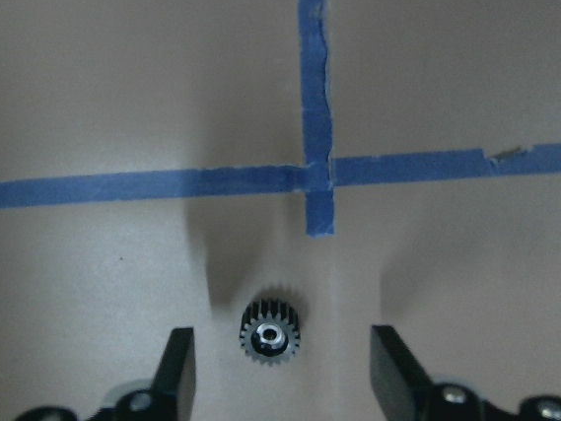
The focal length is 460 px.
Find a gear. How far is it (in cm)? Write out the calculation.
Pixel: (270, 331)
Edges: (269, 300), (269, 363)
Size in pixels = 363 - 300 = 63 px
Physical size: about 2.2 cm
Depth = focal length * physical size / size in pixels = 460 * 2.2 / 63 = 16.1 cm
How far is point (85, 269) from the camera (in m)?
0.170
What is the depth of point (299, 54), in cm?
14.8
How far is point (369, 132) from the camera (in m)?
0.153
